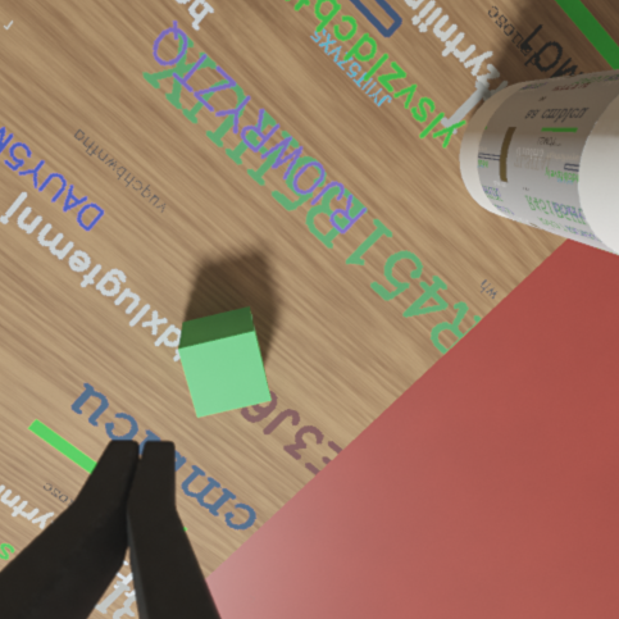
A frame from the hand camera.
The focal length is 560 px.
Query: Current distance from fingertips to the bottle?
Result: 12.8 cm
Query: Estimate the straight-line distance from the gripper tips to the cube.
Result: 9.2 cm
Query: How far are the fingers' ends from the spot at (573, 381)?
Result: 20.7 cm
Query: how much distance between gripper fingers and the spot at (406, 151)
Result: 15.5 cm
